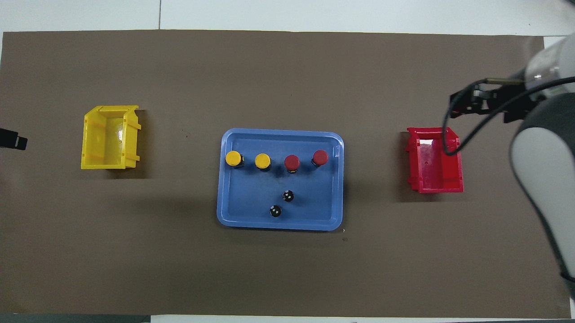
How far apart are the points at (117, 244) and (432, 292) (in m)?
0.851
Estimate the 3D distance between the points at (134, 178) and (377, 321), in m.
0.761
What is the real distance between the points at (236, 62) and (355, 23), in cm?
36.6
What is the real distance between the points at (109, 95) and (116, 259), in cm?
45.7
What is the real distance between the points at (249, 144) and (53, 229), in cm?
58.3
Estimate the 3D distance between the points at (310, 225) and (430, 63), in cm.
57.6
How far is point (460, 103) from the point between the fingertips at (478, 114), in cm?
10.5
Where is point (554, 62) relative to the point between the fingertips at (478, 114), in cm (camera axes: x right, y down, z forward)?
-6.7, -1.7, -22.9
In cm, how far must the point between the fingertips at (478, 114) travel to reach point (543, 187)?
32.1
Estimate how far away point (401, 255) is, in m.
0.830
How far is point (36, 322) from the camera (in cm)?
155.5
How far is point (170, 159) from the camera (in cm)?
85.6
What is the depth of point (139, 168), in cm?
84.9
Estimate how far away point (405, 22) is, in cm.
90.8
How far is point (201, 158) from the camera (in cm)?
85.7
